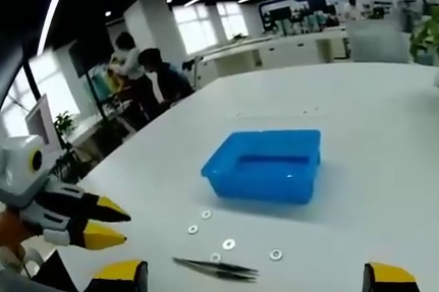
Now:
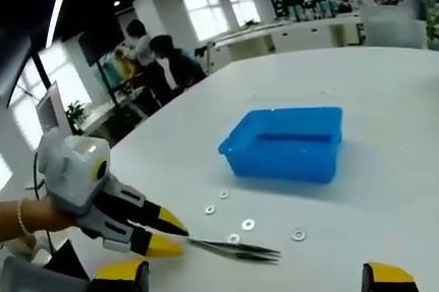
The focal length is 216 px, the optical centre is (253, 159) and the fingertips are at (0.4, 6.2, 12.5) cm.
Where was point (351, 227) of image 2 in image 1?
[328, 245]
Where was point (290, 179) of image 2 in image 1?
[270, 200]
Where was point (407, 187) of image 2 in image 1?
[385, 205]
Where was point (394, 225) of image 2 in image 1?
[371, 242]
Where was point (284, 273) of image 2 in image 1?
[264, 290]
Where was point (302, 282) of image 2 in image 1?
out of view
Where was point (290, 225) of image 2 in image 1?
[268, 245]
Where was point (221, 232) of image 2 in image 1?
[203, 251]
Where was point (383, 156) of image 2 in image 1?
[361, 175]
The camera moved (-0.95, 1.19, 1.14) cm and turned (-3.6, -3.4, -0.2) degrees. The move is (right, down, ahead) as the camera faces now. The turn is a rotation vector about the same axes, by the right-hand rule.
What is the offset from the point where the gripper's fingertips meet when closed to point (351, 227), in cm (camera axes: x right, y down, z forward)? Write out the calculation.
Same point in image 1: (328, 245)
Lens distortion: too large to triangulate
Depth ≈ 21.0 cm
Right of the camera ≈ 10.8 cm
Down from the camera ≈ 7.4 cm
From the fingertips = (right, down, depth) − fingertips = (10.8, 7.4, 21.0) − (0.4, 6.2, 12.5) = (10.4, 1.2, 8.5) cm
Would closing now pinch that exact spot? no
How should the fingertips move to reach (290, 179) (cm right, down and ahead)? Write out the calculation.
Same point in image 1: (270, 200)
Lens distortion: small
Corrected for the turn = (270, 200) rotated by (3.6, 3.4, 0.2) degrees = (283, 186)
Parallax in x = 283 − 290 = -7 px, too small to triangulate
Depth ≈ 29.4 cm
Right of the camera ≈ 5.2 cm
Down from the camera ≈ 2.8 cm
From the fingertips = (right, down, depth) − fingertips = (5.2, 2.8, 29.4) − (0.4, 6.2, 12.5) = (4.8, -3.4, 16.9) cm
Would closing now pinch that exact spot? no
